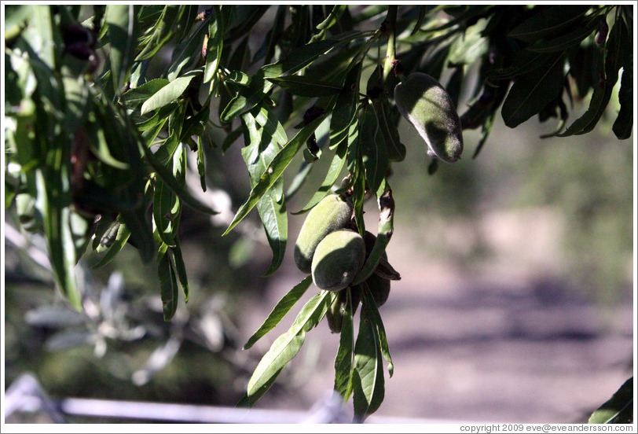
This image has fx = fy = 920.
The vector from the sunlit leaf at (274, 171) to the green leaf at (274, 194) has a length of 1.2cm.
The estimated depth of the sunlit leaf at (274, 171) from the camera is 35.2cm.
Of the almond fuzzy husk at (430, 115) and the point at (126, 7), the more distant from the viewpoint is the almond fuzzy husk at (430, 115).
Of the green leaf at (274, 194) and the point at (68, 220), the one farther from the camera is the green leaf at (274, 194).
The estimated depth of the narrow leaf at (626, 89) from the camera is 40.1cm.
